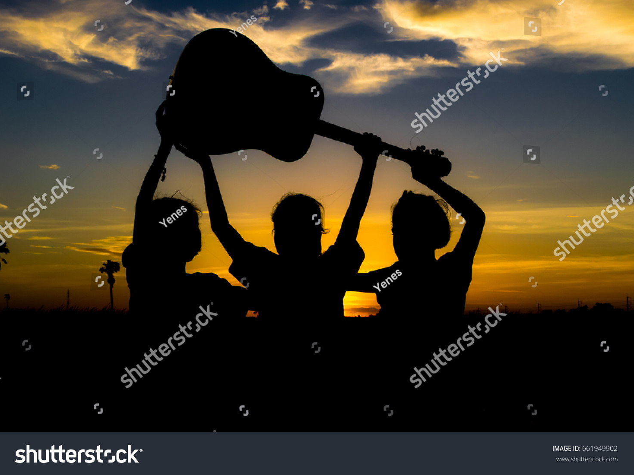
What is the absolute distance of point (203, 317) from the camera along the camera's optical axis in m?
2.26

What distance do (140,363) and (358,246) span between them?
136cm

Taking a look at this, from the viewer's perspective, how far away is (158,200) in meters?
2.47

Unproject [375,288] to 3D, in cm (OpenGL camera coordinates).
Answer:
(35, -31, -237)

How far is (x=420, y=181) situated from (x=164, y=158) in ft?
4.89

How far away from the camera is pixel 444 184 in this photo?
2355 millimetres

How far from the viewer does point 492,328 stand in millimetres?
3231

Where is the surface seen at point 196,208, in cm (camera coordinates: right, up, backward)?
(-78, 19, -257)

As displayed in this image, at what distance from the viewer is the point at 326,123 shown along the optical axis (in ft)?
7.74

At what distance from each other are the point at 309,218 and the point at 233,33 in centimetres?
118

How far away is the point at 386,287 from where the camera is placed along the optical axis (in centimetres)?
235

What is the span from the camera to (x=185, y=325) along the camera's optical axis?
86.9 inches

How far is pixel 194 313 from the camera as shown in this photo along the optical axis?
7.35ft

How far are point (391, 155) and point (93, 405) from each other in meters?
2.44

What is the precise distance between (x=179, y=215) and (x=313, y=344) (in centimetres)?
115

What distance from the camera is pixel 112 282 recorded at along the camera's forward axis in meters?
57.6

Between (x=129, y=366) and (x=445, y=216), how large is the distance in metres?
2.11

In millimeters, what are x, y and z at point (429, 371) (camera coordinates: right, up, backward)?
(650, -770, -2279)
